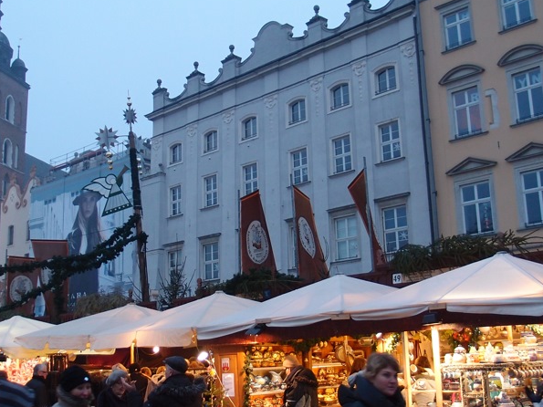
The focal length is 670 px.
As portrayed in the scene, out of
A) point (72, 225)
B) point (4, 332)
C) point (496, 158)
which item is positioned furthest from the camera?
point (72, 225)

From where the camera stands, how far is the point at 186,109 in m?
30.9

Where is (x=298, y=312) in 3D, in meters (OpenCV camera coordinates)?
(0.37, 1.49, 9.10)

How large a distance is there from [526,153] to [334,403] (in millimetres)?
12586

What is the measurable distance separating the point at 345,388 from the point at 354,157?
19975mm

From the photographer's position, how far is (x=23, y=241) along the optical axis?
52.4 metres

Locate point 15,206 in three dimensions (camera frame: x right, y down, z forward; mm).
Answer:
(-21192, 245, 53879)

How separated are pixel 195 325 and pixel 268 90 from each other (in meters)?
18.7

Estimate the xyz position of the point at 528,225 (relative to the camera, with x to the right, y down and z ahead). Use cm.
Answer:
(747, 67, 1996)

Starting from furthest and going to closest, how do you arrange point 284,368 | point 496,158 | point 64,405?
point 496,158, point 284,368, point 64,405

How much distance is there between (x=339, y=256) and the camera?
2414 cm

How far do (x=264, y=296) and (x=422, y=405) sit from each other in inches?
256

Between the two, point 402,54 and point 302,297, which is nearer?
point 302,297

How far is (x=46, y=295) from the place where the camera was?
22028 millimetres

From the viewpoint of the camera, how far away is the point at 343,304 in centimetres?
895

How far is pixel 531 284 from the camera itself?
7601 millimetres

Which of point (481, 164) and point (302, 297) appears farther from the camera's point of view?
point (481, 164)

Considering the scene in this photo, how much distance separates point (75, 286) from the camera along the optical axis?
44.9 meters

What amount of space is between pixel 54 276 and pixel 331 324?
36.8ft

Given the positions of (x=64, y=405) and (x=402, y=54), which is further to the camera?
(x=402, y=54)

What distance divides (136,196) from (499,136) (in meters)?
11.3

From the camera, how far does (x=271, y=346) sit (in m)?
10.8

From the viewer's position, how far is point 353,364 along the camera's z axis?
437 inches
